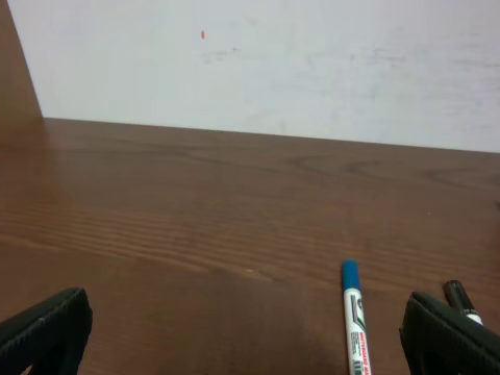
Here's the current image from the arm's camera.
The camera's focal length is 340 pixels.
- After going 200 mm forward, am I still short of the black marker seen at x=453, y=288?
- No.
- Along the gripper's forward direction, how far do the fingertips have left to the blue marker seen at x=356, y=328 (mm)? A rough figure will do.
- 117 mm.
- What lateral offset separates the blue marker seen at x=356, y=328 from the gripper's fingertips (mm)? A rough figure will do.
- Right: 88 mm.
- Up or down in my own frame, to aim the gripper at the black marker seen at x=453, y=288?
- Down.
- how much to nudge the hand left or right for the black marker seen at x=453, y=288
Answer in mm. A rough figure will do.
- Right: 190 mm.
